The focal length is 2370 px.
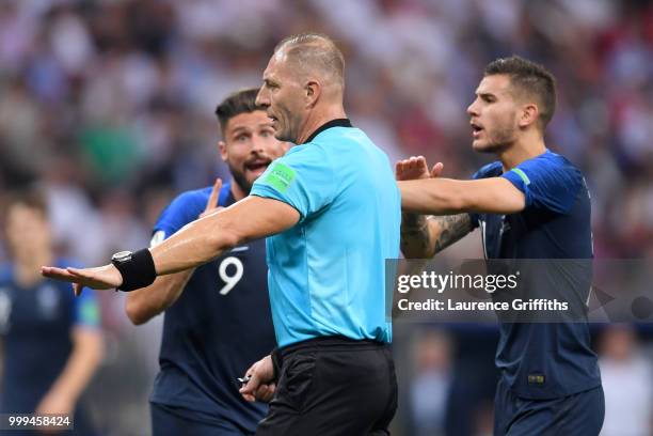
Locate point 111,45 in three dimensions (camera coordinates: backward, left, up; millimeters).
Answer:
(-27250, 2475, 1984)

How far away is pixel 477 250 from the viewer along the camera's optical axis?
22.7 m

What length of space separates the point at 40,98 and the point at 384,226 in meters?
17.3

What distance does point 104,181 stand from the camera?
2541 cm

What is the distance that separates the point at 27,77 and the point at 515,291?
15682mm

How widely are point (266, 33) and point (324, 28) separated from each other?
1.02m

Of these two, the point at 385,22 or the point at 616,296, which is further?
the point at 385,22

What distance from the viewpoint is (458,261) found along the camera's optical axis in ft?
41.9

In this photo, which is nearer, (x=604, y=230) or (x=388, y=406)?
(x=388, y=406)

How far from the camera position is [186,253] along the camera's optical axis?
845 cm

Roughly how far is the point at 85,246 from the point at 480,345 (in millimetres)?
6978

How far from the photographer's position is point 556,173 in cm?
1089

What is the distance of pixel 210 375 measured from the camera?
11.7m

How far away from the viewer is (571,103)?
30.3 m

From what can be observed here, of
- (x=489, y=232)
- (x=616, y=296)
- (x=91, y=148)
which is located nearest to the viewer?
(x=489, y=232)

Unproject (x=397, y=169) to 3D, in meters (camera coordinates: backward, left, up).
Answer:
(-10.80, -0.32, 0.22)

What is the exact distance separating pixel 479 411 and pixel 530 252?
7728 mm

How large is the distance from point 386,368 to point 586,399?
2210 millimetres

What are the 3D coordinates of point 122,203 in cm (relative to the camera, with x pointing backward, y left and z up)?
(-2486, 215, 15)

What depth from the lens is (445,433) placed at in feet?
62.1

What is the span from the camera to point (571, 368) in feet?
35.8

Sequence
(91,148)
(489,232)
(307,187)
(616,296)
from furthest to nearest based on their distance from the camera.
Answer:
(91,148), (616,296), (489,232), (307,187)

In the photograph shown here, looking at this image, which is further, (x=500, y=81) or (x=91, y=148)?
(x=91, y=148)
